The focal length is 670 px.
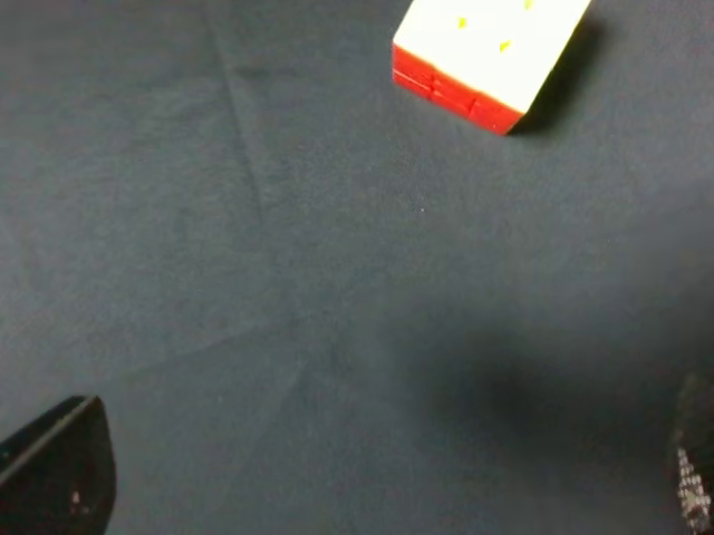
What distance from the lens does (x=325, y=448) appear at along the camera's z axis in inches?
11.26

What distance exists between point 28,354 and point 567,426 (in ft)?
0.749

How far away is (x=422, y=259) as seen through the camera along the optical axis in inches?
11.26

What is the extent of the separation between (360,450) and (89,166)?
16.6cm

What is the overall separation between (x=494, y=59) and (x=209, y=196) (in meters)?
0.129

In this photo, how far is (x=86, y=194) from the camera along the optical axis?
28.9 centimetres

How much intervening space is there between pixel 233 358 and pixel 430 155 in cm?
12.0

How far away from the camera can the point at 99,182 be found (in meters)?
0.289

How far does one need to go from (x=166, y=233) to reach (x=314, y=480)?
12.2 cm

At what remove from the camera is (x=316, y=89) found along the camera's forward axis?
0.941 ft

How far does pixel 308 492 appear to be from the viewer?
0.935 ft

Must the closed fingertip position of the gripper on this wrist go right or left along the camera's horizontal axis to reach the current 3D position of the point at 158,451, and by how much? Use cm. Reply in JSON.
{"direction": "left", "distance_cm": 3.6}

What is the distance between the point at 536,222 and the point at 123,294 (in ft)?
0.584

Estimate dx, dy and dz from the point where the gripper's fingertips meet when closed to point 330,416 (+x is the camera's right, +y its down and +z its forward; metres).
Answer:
(-0.017, 0.031, 0.163)

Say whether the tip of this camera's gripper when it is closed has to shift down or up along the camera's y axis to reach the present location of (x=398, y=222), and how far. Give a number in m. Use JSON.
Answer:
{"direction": "up", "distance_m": 0.051}

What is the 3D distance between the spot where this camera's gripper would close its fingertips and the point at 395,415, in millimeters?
164

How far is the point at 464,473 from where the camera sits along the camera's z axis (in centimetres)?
28.0

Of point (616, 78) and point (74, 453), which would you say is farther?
point (616, 78)

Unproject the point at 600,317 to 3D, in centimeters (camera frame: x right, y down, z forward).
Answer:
(9.8, 1.9, 28.0)

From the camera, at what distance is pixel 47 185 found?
0.946ft

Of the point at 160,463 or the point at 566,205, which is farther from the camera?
the point at 566,205

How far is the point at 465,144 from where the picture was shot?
28.6cm

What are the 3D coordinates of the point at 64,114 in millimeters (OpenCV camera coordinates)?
(-126, -67, 288)

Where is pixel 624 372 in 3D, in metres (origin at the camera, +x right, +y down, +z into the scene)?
(0.106, 0.041, 0.277)

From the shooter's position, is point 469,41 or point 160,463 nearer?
point 160,463
